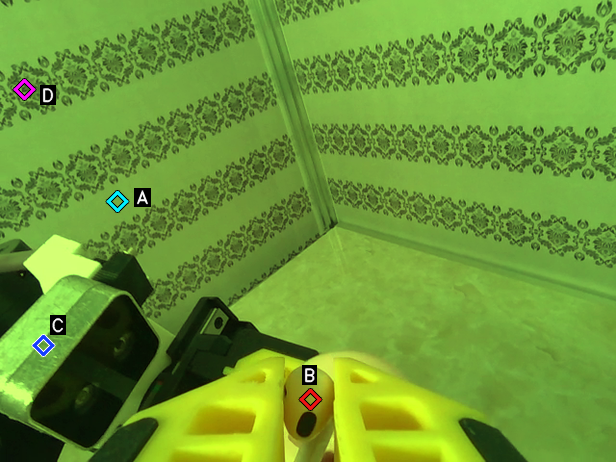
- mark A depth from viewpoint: 0.653 m.
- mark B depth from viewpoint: 0.087 m.
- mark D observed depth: 0.536 m.
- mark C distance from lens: 0.105 m.
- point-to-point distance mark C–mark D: 0.595 m.
